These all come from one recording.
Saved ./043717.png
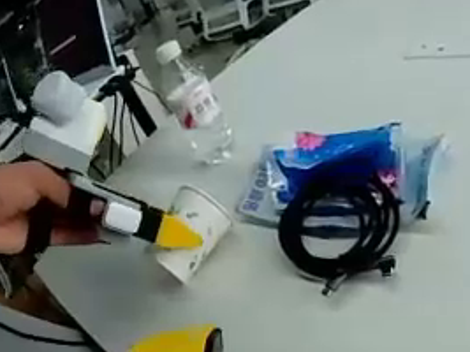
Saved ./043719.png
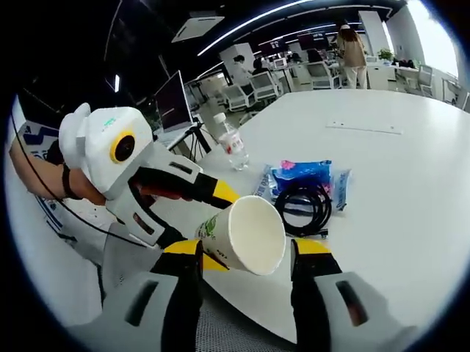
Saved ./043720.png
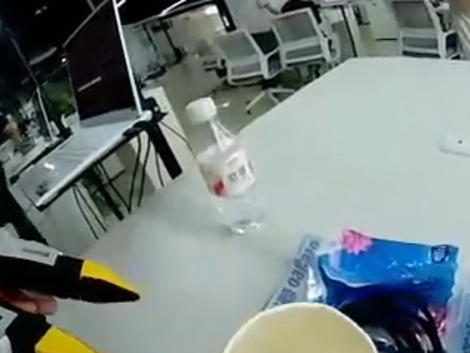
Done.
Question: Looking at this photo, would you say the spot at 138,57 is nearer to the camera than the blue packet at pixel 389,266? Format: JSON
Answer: {"estimate": false}

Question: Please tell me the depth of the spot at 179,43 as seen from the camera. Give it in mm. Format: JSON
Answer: {"estimate_mm": 5540}

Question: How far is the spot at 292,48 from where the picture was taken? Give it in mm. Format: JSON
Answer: {"estimate_mm": 2769}

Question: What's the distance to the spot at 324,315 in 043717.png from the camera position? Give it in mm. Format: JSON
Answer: {"estimate_mm": 265}

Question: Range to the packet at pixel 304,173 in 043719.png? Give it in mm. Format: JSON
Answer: {"estimate_mm": 299}

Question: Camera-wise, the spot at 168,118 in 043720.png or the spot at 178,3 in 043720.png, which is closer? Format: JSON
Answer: {"estimate": "spot at 168,118 in 043720.png"}

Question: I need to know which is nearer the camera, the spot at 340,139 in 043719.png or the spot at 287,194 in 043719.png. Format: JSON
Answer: {"estimate": "spot at 287,194 in 043719.png"}

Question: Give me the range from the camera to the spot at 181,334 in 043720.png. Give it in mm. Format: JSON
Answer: {"estimate_mm": 289}

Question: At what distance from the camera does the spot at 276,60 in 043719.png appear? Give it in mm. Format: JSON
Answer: {"estimate_mm": 2895}

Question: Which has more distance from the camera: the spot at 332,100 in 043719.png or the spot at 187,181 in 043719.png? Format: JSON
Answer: {"estimate": "spot at 332,100 in 043719.png"}

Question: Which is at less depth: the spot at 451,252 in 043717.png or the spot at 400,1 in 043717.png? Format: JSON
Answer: {"estimate": "spot at 451,252 in 043717.png"}

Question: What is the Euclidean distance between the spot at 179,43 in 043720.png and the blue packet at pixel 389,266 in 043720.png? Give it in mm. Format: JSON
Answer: {"estimate_mm": 6019}

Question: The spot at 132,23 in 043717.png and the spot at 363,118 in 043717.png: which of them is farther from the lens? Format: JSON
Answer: {"estimate": "spot at 132,23 in 043717.png"}

